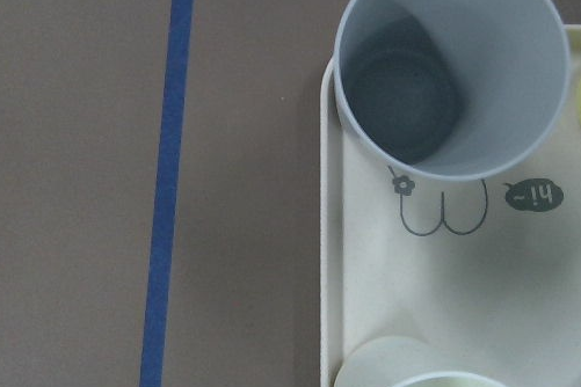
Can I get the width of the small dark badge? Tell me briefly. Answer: Around 16 millimetres across.
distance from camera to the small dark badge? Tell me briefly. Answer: I'd say 258 millimetres.
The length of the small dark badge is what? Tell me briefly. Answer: Roughly 28 millimetres at its longest.
